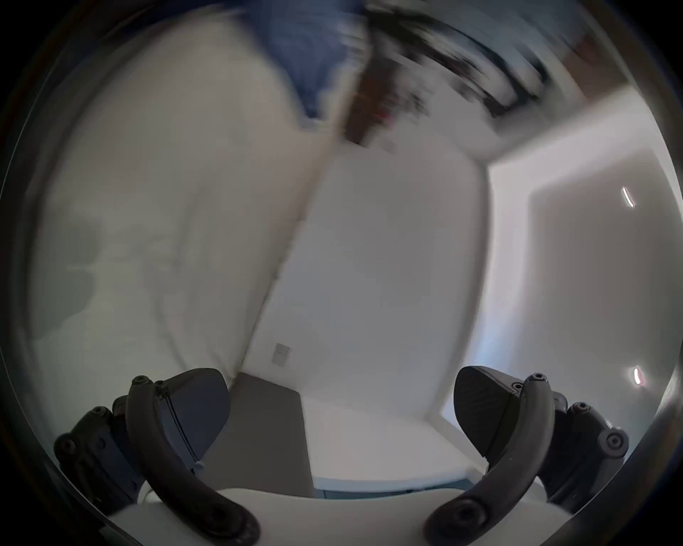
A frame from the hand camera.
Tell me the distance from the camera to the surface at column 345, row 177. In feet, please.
3.7

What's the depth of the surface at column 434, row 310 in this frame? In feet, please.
3.9

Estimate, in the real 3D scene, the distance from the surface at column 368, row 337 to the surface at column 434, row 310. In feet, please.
1.5

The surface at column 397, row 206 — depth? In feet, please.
4.0

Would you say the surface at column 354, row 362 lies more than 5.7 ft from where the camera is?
No.

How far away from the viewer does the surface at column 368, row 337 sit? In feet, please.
3.6

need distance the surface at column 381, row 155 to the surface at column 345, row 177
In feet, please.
1.1

